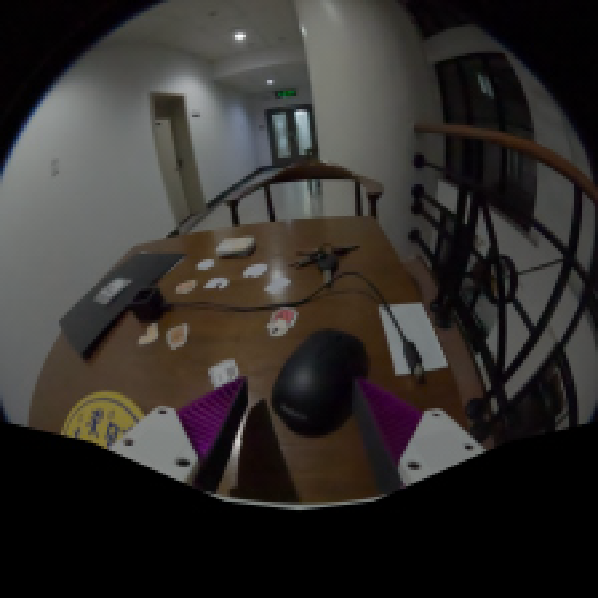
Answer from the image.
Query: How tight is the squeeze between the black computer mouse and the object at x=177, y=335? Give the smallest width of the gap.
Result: 0.149 meters
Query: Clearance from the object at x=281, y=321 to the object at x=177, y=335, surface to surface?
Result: 0.107 meters
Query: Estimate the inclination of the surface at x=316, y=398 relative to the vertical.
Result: 51 degrees
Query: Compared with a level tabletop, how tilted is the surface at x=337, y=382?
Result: 44 degrees
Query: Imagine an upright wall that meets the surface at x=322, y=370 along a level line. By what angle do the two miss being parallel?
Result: 71 degrees
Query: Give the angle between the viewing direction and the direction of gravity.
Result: 51 degrees
